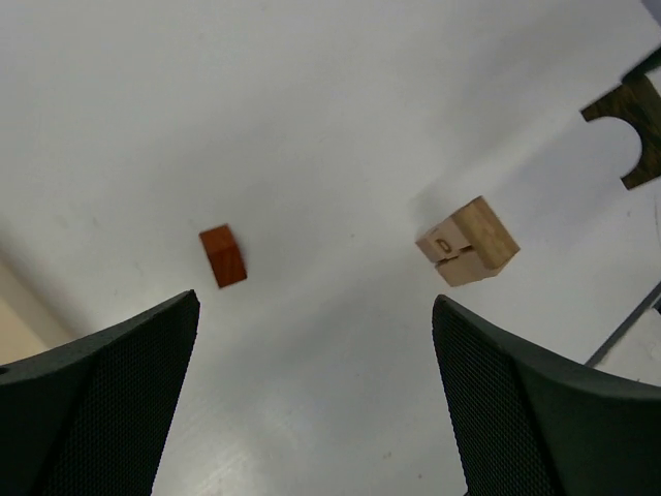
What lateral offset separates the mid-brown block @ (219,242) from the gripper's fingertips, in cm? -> Left 9.9 centimetres
